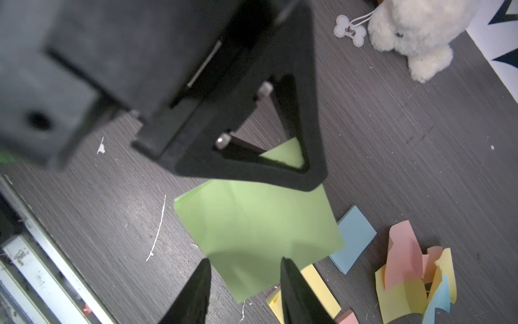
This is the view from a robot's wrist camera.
Looking down from my wrist, is the yellow paper page at pixel (403, 300) off to my left?
A) Yes B) No
Answer:
B)
camera to the yellow paper page at pixel (403, 300) distance pls
A) 0.53 metres B) 0.26 metres C) 0.06 metres D) 0.13 metres
Answer:
B)
I'd like to know the vertical offset, gripper frame, from my fingers' line to the yellow paper page at pixel (403, 300).
A) 0.19 metres down B) 0.19 metres up
Answer:
A)
